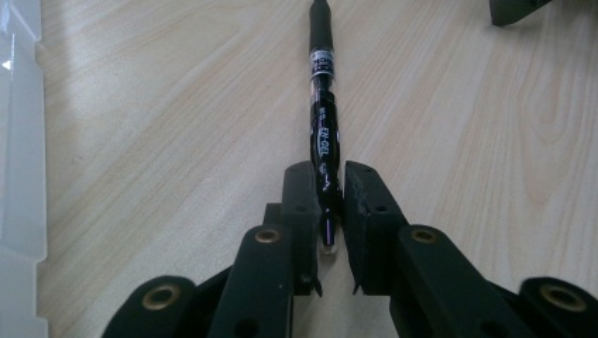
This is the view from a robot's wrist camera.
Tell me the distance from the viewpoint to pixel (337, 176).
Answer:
Roughly 102 millimetres from the viewpoint.
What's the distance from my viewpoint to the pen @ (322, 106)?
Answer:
Close to 123 millimetres.
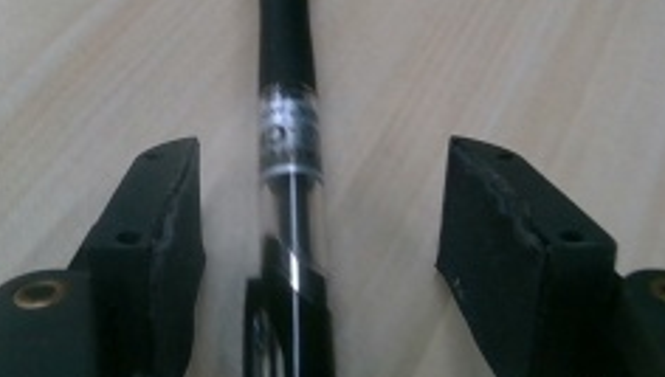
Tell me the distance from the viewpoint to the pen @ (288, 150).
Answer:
Roughly 107 millimetres from the viewpoint.
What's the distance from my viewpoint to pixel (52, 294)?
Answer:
Close to 63 millimetres.
